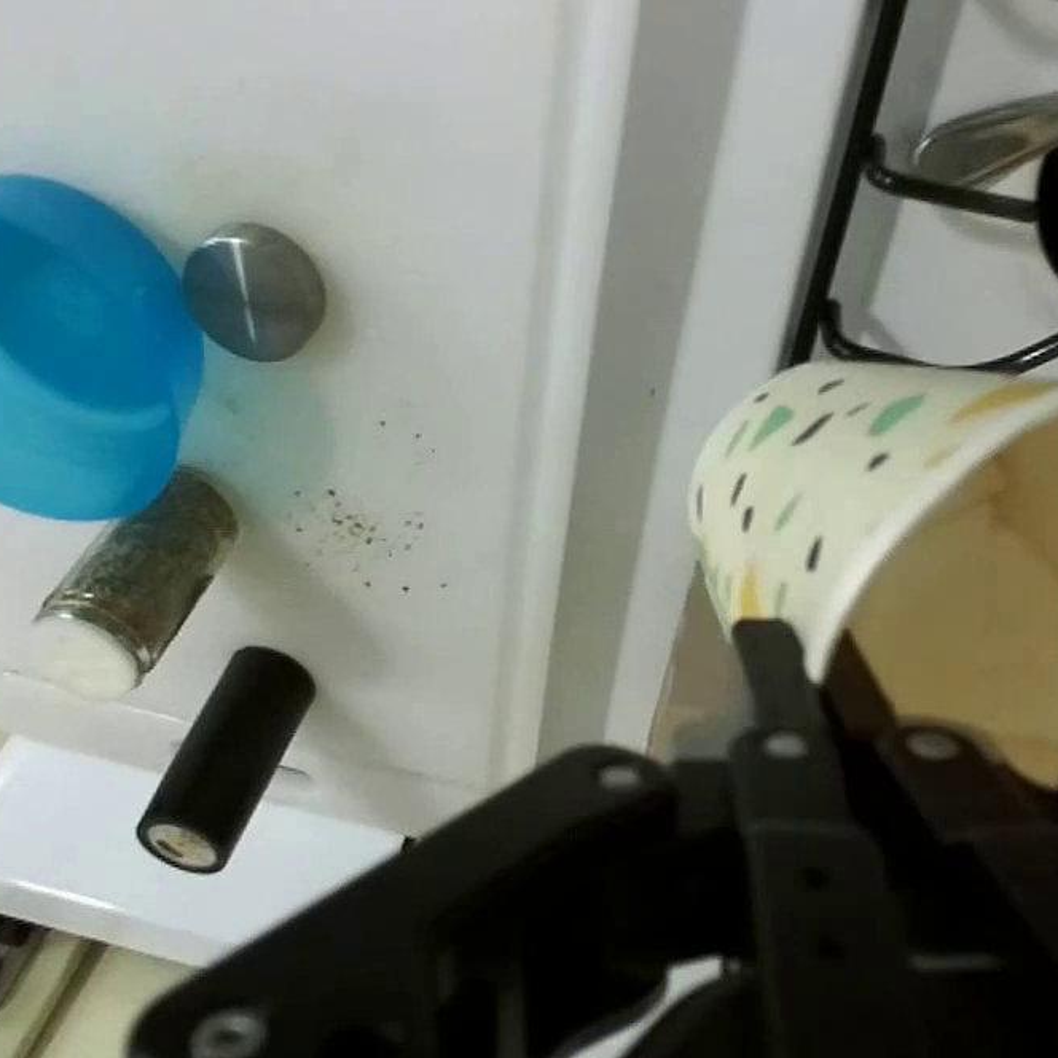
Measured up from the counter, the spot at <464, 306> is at 0.0 cm.
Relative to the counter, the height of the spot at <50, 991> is 8.6 cm.
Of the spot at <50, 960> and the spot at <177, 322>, the spot at <177, 322> is lower.
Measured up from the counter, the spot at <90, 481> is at 3.3 cm.
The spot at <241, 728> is 4.4 cm above the counter.
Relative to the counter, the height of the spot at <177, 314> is 2.1 cm.
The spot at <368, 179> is 0.0 cm above the counter.
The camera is 33.0 cm above the counter.
